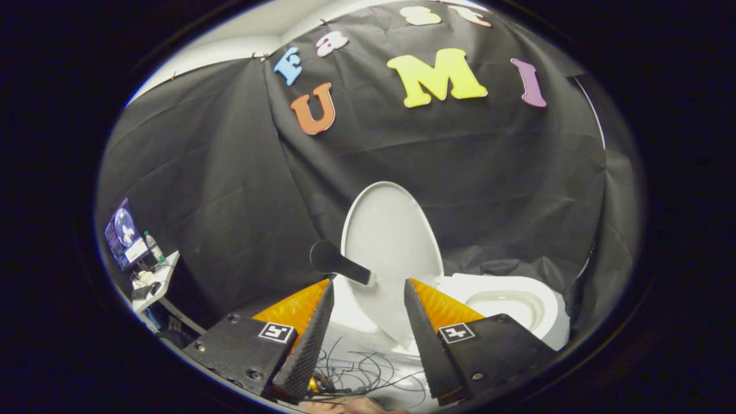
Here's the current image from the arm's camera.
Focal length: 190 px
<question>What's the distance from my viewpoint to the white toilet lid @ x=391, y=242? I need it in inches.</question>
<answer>Approximately 15.2 inches.</answer>
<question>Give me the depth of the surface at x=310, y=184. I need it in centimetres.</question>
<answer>It's about 123.8 centimetres away.</answer>
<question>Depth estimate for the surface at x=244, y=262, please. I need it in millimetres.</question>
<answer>Roughly 905 millimetres from the viewpoint.</answer>
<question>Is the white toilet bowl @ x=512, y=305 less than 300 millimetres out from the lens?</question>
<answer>Nope</answer>
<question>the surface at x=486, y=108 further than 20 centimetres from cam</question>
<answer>Yep</answer>
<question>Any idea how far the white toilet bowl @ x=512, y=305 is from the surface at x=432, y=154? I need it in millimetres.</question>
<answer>It's about 859 millimetres.</answer>
